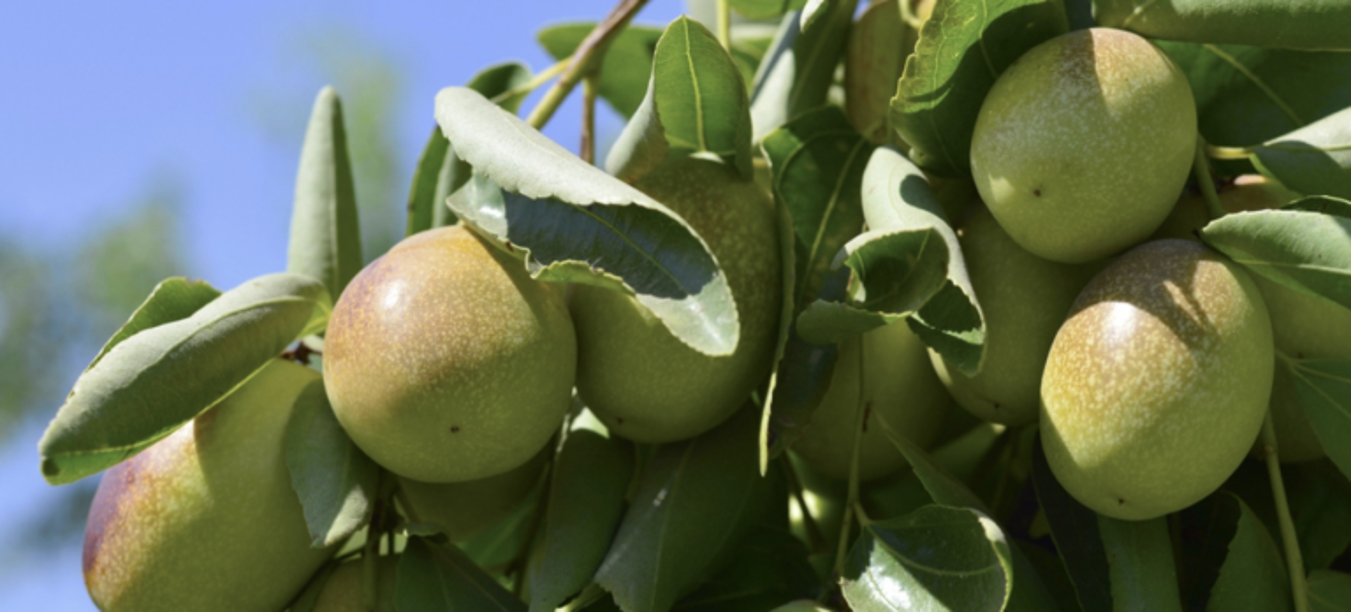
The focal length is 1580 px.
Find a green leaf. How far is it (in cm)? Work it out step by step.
Position in the image: (588, 222)
Endpoints: (437, 113), (739, 335)
Apparent size = sqrt((739 - 437)^2 + (335 - 113)^2) = 375 px
True size: about 4.6 cm
Distance from the camera = focal length * true size / apparent size = 1580 * 4.6 / 375 = 19.4 cm
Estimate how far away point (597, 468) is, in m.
0.226
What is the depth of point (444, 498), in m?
0.232
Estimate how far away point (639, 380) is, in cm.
21.2
